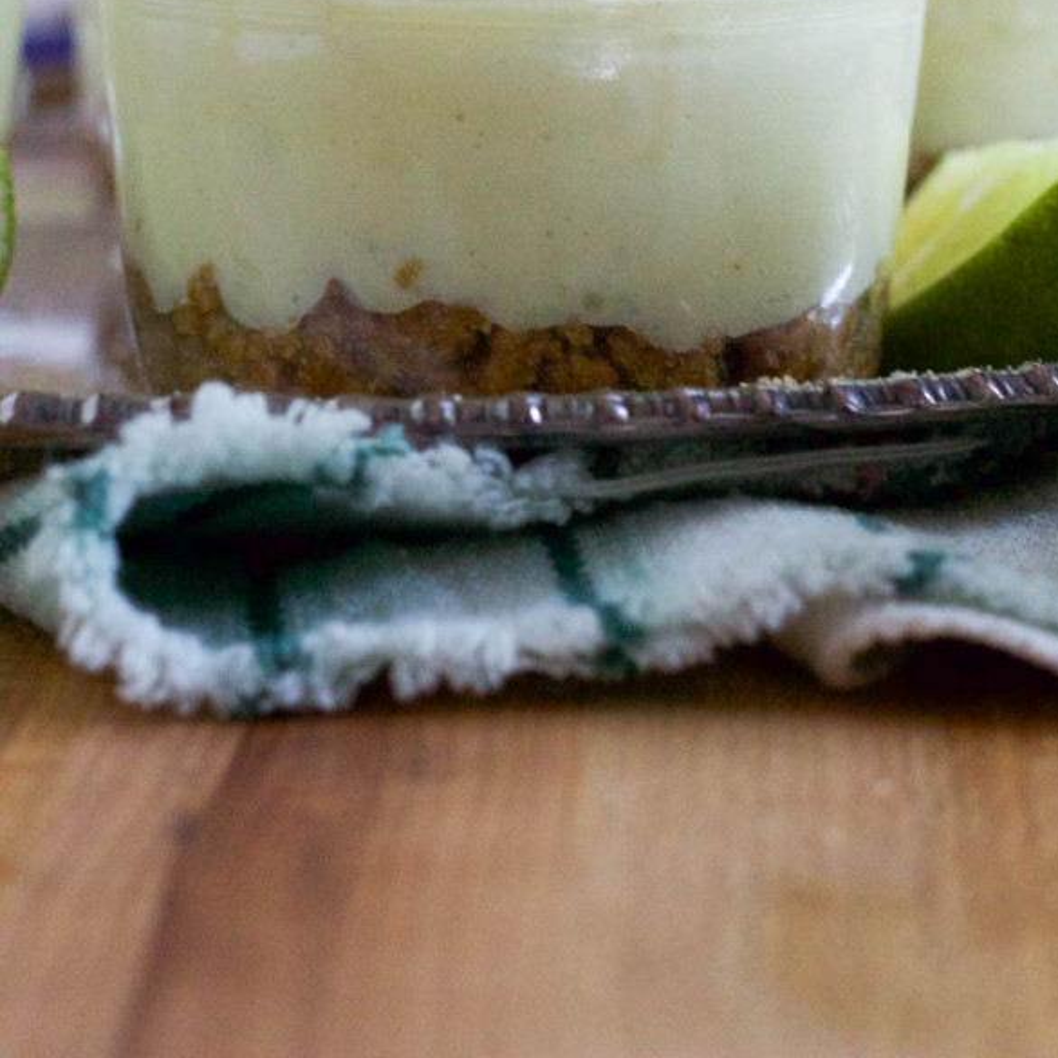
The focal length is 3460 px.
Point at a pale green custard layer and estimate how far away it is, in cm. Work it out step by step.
Pixel: (511, 148)
Opposite edges: (118, 132), (905, 159)
Span in the image = √((905 - 118)² + (159 - 132)²) = 787 px
Real span ≈ 6.7 cm
Depth = focal length · real span / span in the image = 3460 · 6.7 / 787 = 29.5 cm
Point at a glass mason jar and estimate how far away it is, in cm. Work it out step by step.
Pixel: (508, 87)
Opposite edges: (107, 87), (914, 87)
Span in the image = 914 - 107 = 807 px
Real span ≈ 6.9 cm
Depth = focal length · real span / span in the image = 3460 · 6.9 / 807 = 29.6 cm
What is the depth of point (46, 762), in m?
0.259
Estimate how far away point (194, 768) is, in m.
0.257
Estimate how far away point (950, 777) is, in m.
0.258
